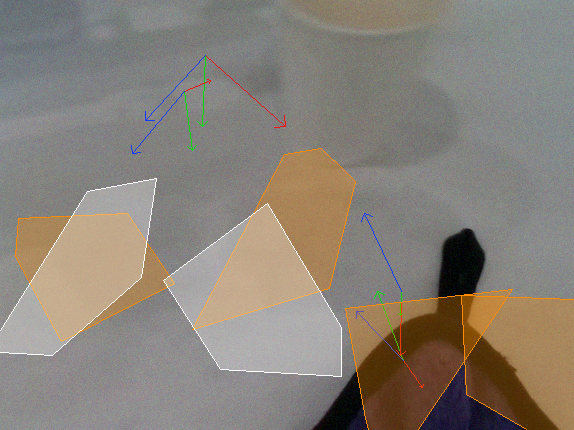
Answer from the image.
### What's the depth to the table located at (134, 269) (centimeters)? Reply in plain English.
From the lens, the table located at (134, 269) is about 22.9 cm away.

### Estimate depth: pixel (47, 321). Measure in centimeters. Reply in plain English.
The distance between the camera and pixel (47, 321) comes out to 21.5 cm.

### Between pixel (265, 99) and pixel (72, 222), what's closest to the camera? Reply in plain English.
Of pixel (265, 99) and pixel (72, 222), the shallower in depth is pixel (72, 222).

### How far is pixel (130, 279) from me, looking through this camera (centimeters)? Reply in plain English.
Seen from the camera, pixel (130, 279) lies at a depth of 22.6 cm.

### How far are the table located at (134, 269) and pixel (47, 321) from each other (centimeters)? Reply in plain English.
Pixel (47, 321) lies at a distance from the table located at (134, 269) of about 3.8 cm.

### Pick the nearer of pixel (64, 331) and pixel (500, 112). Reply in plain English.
Of pixel (64, 331) and pixel (500, 112), the shallower in depth is pixel (64, 331).

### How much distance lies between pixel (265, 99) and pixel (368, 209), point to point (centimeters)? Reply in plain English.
distance from pixel (265, 99) to pixel (368, 209) is roughly 8.8 cm

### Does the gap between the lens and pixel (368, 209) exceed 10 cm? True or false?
true

